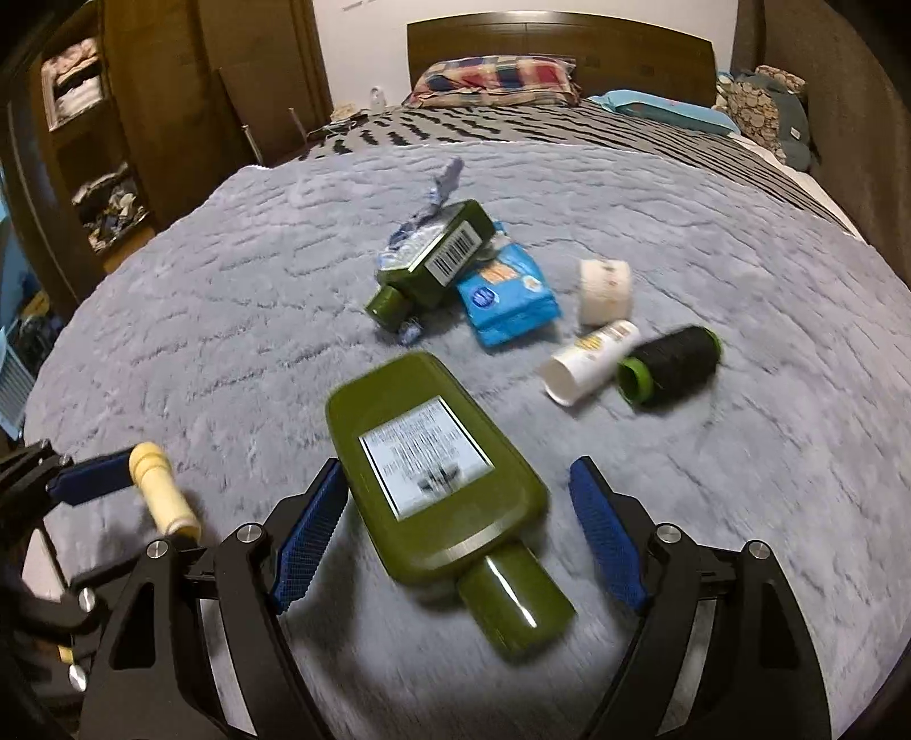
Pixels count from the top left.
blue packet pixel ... (506, 296)
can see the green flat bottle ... yes
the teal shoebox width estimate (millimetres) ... not found
